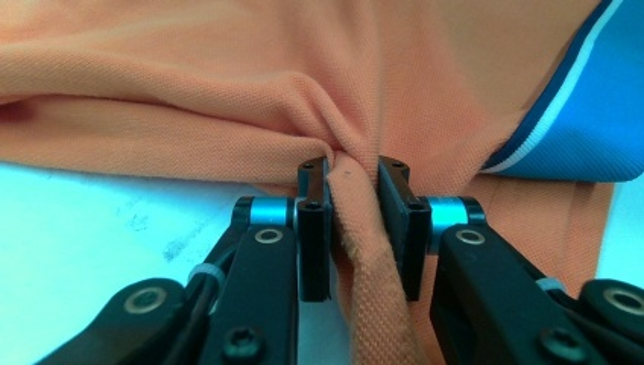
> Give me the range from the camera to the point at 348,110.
about 11.6 cm
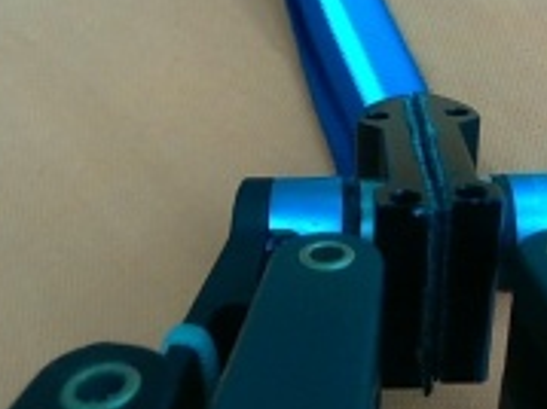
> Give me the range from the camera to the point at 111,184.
about 11.9 cm
